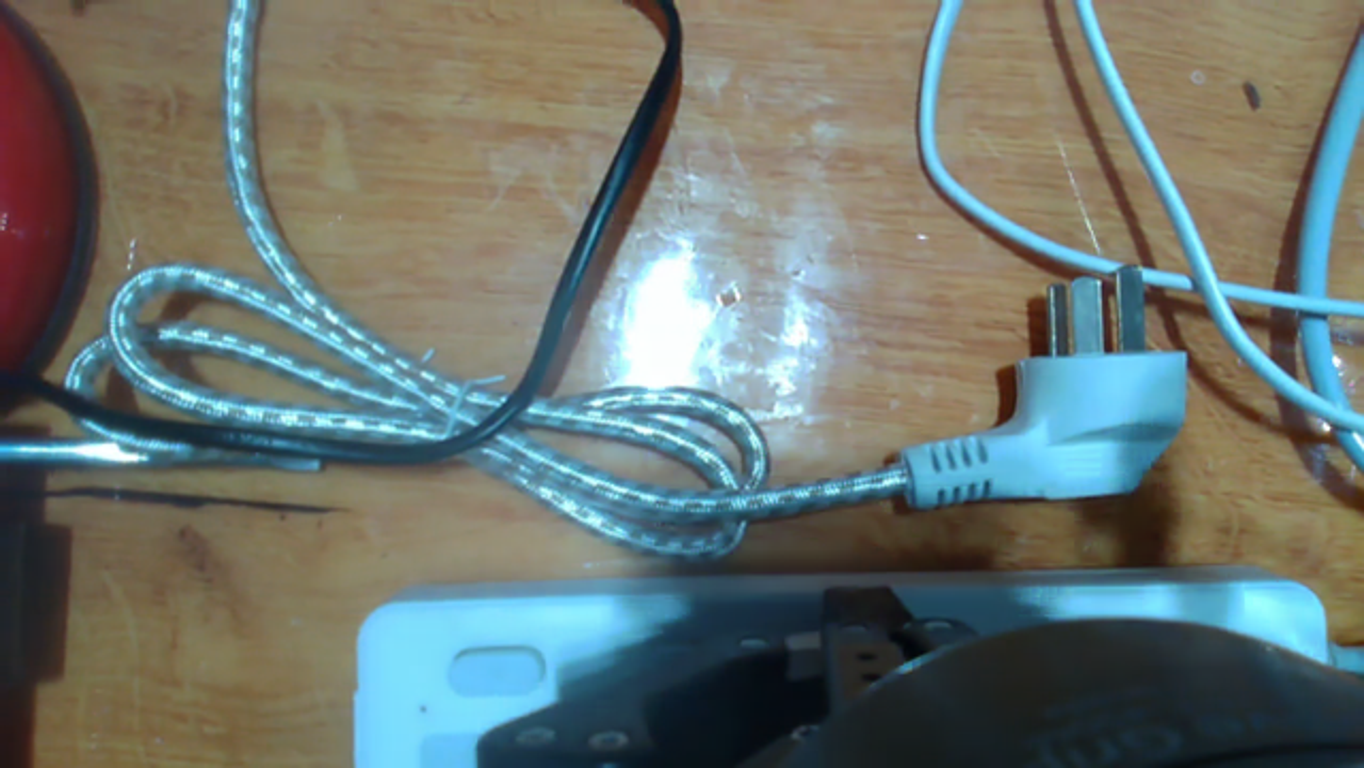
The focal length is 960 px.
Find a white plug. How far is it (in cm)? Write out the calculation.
Position in the image: (1096, 423)
Edges: (1018, 381), (1135, 487)
Apparent span = sqrt((1135 - 1018)^2 + (487 - 381)^2) = 158 px
Real span ≈ 3.5 cm
Depth = focal length * real span / apparent span = 960 * 3.5 / 158 = 21.3 cm
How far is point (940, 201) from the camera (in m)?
0.248
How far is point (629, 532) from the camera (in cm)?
23.8
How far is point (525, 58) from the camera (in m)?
0.250
